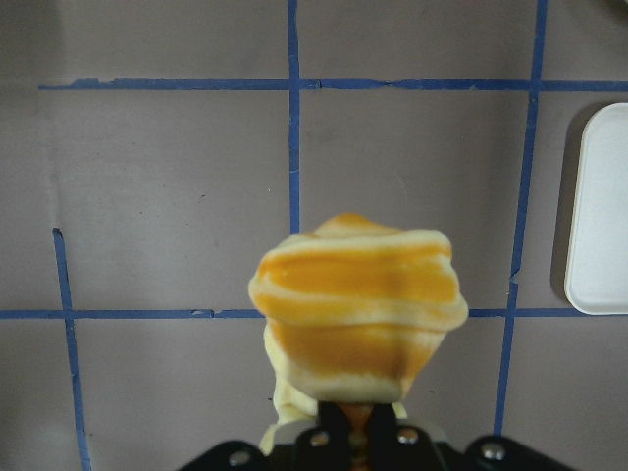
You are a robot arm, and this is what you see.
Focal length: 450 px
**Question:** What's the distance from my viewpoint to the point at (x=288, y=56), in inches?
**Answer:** Approximately 17.3 inches.

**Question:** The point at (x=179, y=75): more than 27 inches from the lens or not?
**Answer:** No

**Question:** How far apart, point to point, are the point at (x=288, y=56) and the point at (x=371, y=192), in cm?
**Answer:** Looks like 15.7 centimeters.

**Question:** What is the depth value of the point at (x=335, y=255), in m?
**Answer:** I'd say 0.128 meters.

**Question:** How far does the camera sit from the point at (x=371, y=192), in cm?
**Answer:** About 47.0 centimeters from the camera.

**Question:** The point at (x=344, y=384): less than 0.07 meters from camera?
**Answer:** No

